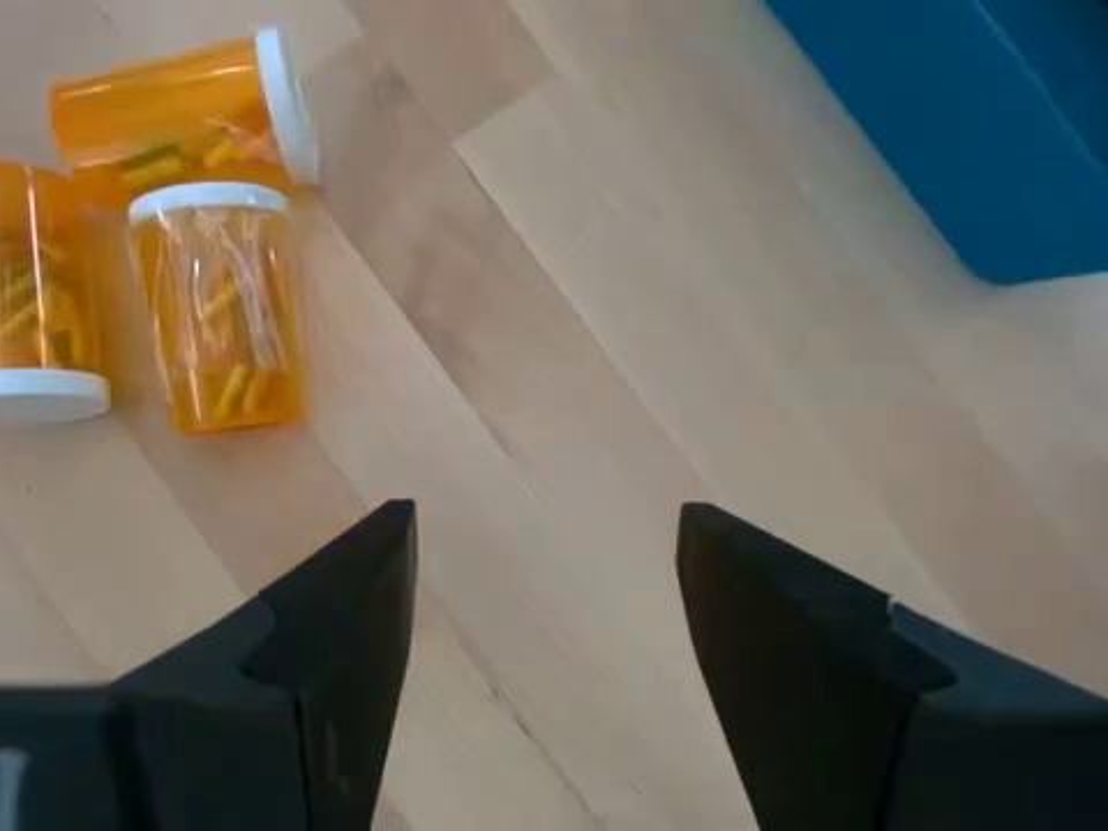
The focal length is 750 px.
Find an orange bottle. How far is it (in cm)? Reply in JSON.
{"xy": [195, 116], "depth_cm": 20.8}
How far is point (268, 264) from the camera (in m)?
0.211
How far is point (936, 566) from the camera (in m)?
0.256
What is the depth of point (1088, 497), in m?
0.265
